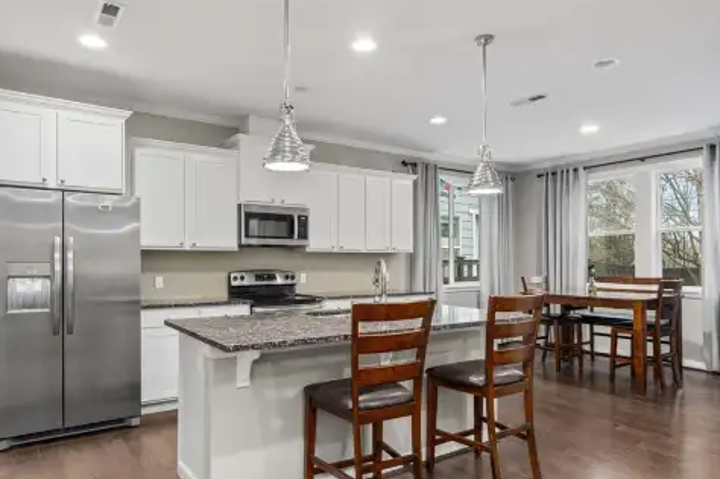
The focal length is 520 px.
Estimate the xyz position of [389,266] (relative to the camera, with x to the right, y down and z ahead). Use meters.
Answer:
(0.37, 0.34, 6.51)

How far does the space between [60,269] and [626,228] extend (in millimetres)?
6394

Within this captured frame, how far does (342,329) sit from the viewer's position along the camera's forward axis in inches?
101

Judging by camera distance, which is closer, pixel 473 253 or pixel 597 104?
pixel 597 104

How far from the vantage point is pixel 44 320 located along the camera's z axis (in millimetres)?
3552

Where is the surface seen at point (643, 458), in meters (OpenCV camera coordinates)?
(1.78, 1.37, 3.26)

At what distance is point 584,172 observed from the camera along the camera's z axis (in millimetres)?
7038

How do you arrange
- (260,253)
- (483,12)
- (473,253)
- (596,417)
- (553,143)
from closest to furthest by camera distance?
(483,12) → (596,417) → (260,253) → (553,143) → (473,253)

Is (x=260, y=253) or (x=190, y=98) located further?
(x=260, y=253)

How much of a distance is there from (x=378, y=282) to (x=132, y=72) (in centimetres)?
246

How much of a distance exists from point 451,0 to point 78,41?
2379mm

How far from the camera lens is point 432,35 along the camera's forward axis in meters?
3.35

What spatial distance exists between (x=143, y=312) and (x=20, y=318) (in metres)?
0.89

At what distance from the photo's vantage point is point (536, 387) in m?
5.09

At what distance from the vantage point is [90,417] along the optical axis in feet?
12.1

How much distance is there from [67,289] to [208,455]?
1.90 meters

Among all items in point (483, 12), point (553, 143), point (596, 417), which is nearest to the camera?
point (483, 12)

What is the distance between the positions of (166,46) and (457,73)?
210 cm

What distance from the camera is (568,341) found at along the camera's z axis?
6.25 meters

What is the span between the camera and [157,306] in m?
4.25

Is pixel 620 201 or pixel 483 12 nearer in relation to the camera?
pixel 483 12

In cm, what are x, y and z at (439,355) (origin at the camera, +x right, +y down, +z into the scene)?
(51, 74, 333)

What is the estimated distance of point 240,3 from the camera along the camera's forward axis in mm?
2925
